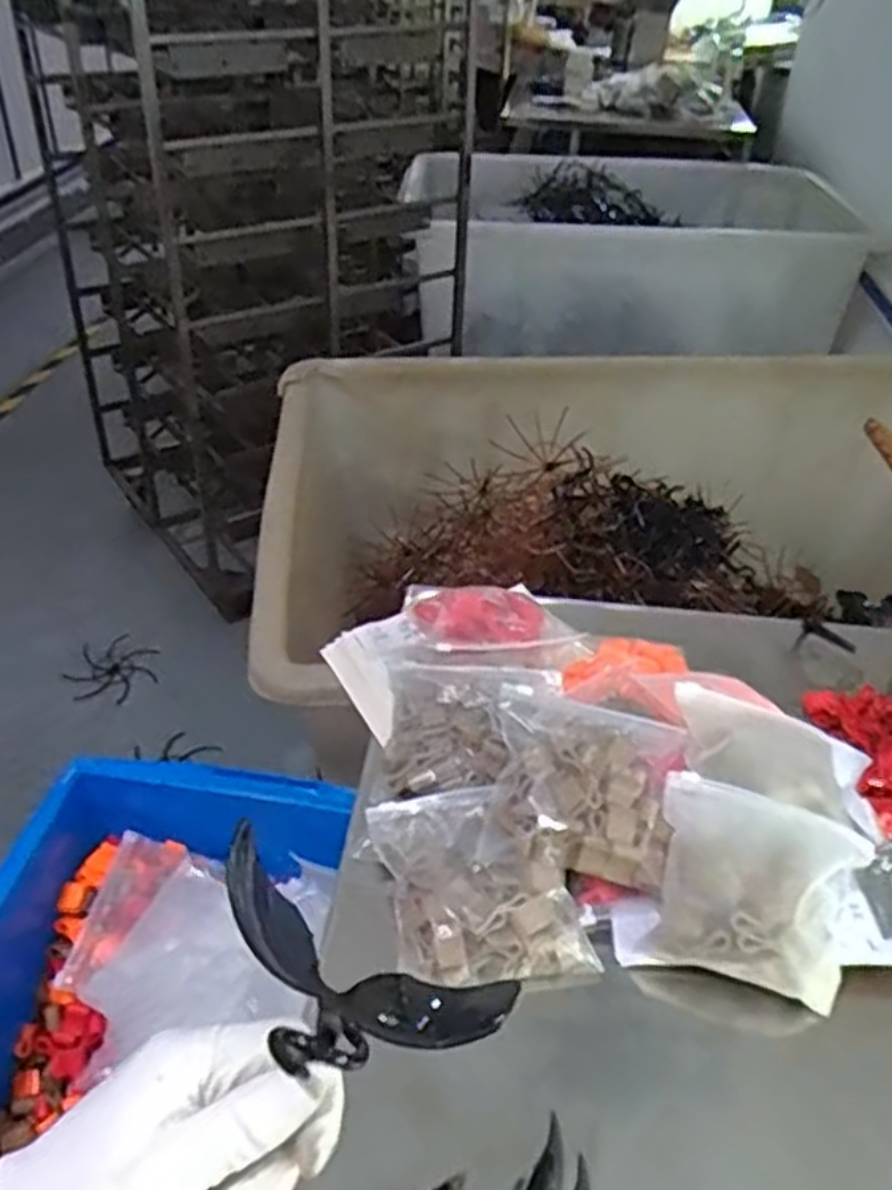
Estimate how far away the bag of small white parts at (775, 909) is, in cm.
65.8
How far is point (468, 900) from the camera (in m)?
0.637
